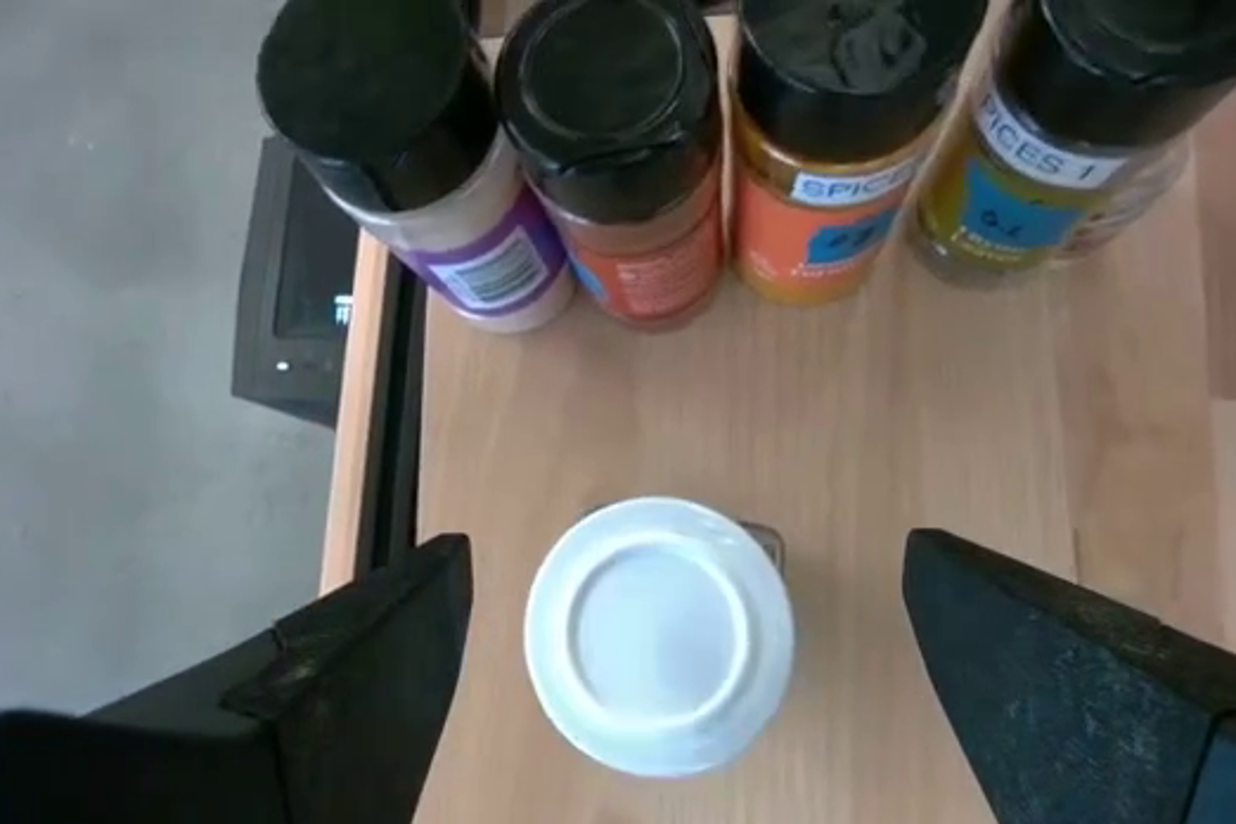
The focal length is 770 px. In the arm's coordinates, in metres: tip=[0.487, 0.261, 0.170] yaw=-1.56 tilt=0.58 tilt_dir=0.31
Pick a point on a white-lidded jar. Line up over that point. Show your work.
White-lidded jar: at (657, 616)
Spot straight below the gripper: (706, 567)
Offset right in the picture ≈ -0.009 m
Offset up in the picture ≈ -0.008 m
Picture right, in the arm's axes = (cos(yaw), sin(yaw)) = (cos(-1.56), sin(-1.56)) = (0.011, -1.000)
Picture up, in the arm's axes = (-sin(yaw), cos(yaw)) = (1.000, 0.011)
Move = offset right * picture right + offset up * picture up = -0.009 * (0.011, -1.000) + (-0.008) * (1.000, 0.011) = (-0.008, 0.009) m
Goal = tip + move = (0.487, 0.261) + (-0.008, 0.009) = (0.479, 0.270) m
Length of the move = sqrt((-0.008)^2 + 0.009^2) = 0.012 m
Lined up before the move (within 0.02 m)? 0.012 < 0.02, so yes
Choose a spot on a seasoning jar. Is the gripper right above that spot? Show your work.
Seasoning jar: at (372, 81)
Spot straight below the gripper: (706, 567)
Offset right in the picture ≈ -0.061 m
Offset up in the picture ≈ 0.092 m
Picture right, in the arm's axes = (cos(yaw), sin(yaw)) = (cos(-1.56), sin(-1.56)) = (0.011, -1.000)
Picture up, in the arm's axes = (-sin(yaw), cos(yaw)) = (1.000, 0.011)
Move = offset right * picture right + offset up * picture up = -0.061 * (0.011, -1.000) + 0.092 * (1.000, 0.011) = (0.091, 0.062) m
Goal = tip + move = (0.487, 0.261) + (0.091, 0.062) = (0.578, 0.323) m
Length of the move = sqrt(0.091^2 + 0.062^2) = 0.110 m
Lined up (within 0.02 m)? 0.110 >= 0.02, so no
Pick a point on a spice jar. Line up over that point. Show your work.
Spice jar: at (846, 69)
Spot straight below the gripper: (706, 567)
Offset right in the picture ≈ 0.027 m
Offset up in the picture ≈ 0.085 m
Picture right, in the arm's axes = (cos(yaw), sin(yaw)) = (cos(-1.56), sin(-1.56)) = (0.011, -1.000)
Picture up, in the arm's axes = (-sin(yaw), cos(yaw)) = (1.000, 0.011)
Move = offset right * picture right + offset up * picture up = 0.027 * (0.011, -1.000) + 0.085 * (1.000, 0.011) = (0.085, -0.026) m
Goal = tip + move = (0.487, 0.261) + (0.085, -0.026) = (0.572, 0.235) m
Length of the move = sqrt(0.085^2 + (-0.026)^2) = 0.089 m
Lined up before the move (within 0.02 m)? 0.089 >= 0.02, so no
